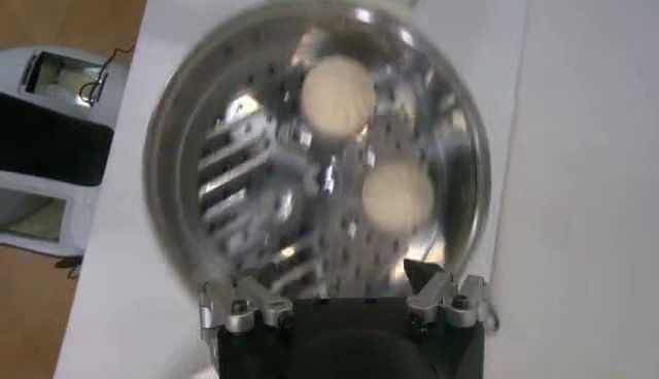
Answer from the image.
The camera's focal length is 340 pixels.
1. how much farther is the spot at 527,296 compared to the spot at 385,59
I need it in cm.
17.8 cm.
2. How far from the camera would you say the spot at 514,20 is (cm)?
57.5 cm.
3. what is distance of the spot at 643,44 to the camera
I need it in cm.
58.6 cm.
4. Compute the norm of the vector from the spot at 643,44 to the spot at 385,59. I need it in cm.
55.6 cm.
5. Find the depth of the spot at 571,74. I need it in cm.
57.4 cm.
